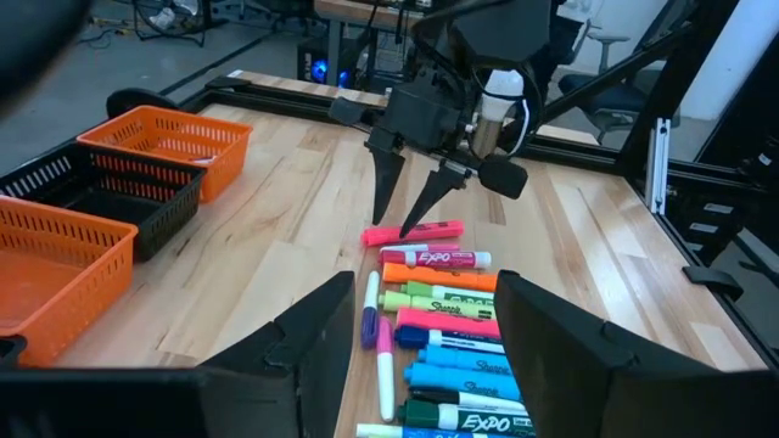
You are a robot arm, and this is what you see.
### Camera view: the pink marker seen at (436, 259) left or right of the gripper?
right

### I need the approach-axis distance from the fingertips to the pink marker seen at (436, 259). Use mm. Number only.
271

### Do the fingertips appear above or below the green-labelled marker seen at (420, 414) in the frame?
above

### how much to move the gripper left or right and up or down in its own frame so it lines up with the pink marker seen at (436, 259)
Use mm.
34 right / 119 down

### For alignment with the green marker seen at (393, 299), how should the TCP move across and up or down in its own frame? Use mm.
10 left / 131 down

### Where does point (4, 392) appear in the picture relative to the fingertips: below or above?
below

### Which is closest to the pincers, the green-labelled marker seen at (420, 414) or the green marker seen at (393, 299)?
green-labelled marker

